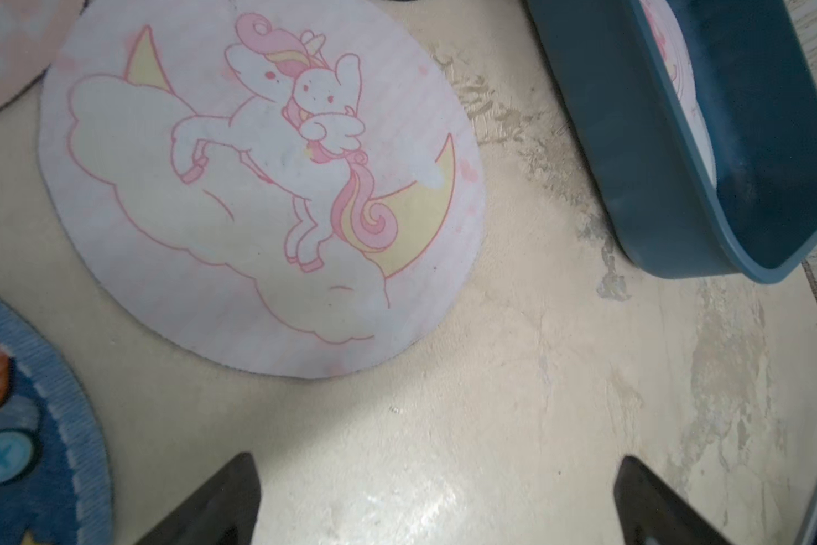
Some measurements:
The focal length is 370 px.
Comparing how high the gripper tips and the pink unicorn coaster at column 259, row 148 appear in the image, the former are lower.
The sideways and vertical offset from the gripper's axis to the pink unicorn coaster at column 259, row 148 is 7.7 centimeters to the left and 5.9 centimeters up.
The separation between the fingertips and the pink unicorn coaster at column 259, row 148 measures 13.5 centimeters.
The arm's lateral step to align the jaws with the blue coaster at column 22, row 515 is 11.7 centimeters to the left.
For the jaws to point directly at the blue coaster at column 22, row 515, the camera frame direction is down.
